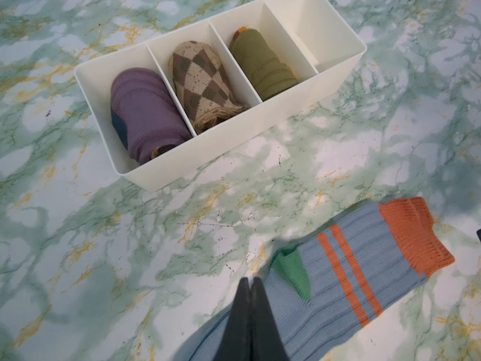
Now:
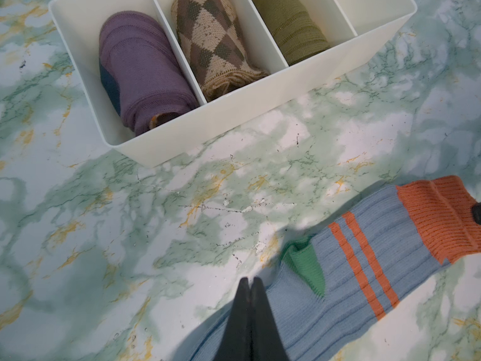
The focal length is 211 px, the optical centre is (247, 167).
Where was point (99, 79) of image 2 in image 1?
[110, 122]
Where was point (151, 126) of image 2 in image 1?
[152, 156]
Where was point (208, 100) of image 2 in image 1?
[198, 132]
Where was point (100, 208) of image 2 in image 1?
[109, 230]
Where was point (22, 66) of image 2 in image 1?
[48, 114]
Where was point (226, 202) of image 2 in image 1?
[218, 218]
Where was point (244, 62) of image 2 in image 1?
[227, 100]
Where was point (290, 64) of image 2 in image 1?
[263, 100]
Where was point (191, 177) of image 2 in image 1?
[187, 198]
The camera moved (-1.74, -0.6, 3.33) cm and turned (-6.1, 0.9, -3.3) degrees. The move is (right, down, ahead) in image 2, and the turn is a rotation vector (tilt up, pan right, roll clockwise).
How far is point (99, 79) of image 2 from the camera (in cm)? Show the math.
In image 1: (110, 122)
Lens distortion: small, but non-square pixels can throw off triangulation
Estimated depth ~ 18.2 cm
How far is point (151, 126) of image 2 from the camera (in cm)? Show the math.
In image 1: (152, 156)
Lens distortion: small
Corrected for the turn = (152, 156) rotated by (6.1, -0.9, 3.3) degrees = (148, 127)
Shift in x = 148 - 151 = -3 px, too small to triangulate
Estimated depth ~ 17.1 cm
